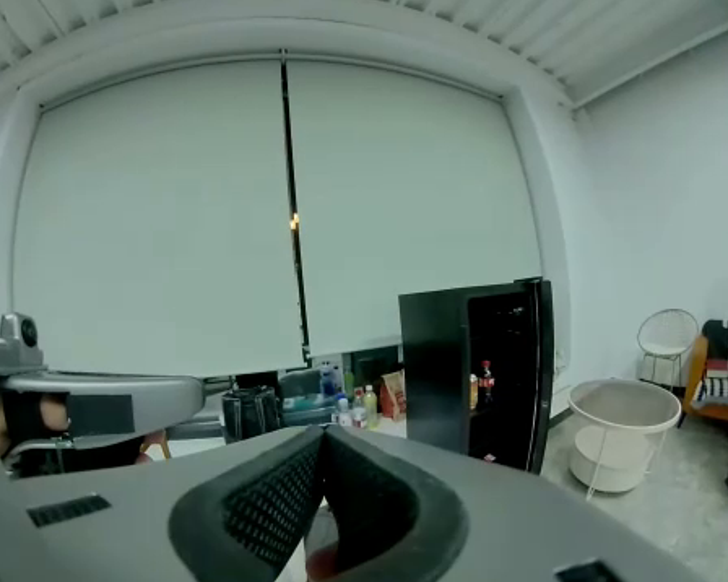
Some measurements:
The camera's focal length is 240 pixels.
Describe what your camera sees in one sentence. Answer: A room with white walls and two large pale window shades, an open black fridge, a counter with bottles and bags, and a round white table and wire chair off to the right, seen past gripper fingers in the foreground.
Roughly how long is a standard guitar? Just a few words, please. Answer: About one metre.
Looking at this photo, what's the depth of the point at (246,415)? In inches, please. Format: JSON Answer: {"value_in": 34.7}
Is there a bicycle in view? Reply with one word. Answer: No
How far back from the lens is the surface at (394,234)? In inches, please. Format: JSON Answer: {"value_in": 50.4}
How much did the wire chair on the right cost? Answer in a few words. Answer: Can't tell from the photo.
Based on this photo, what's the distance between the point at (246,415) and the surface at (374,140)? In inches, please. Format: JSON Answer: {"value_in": 60.5}
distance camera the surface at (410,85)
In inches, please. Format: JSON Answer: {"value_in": 55.6}
